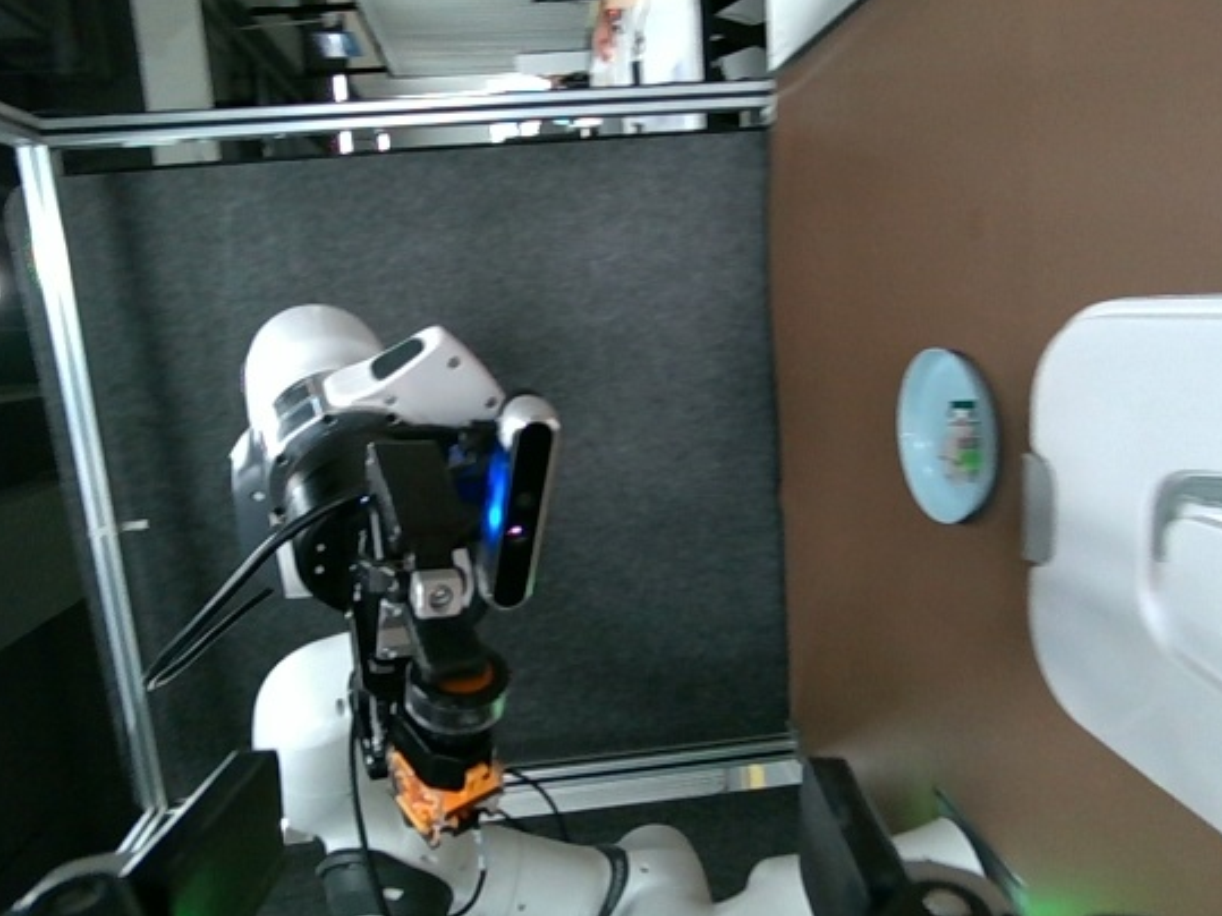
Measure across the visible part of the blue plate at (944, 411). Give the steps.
Real size ~ 17.8 cm
Opposite edges: (948, 352), (948, 522)
Size in the image = 522 - 352 = 170 px
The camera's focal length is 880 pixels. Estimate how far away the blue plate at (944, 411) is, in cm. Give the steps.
Depth = focal length * real size / size in the image = 880 * 17.8 / 170 = 92.1 cm
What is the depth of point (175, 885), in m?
0.11
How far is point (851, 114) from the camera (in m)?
1.12
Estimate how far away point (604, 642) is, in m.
1.66
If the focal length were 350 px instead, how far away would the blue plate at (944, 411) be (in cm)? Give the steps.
Depth = focal length * real size / size in the image = 350 * 17.8 / 170 = 36.6 cm
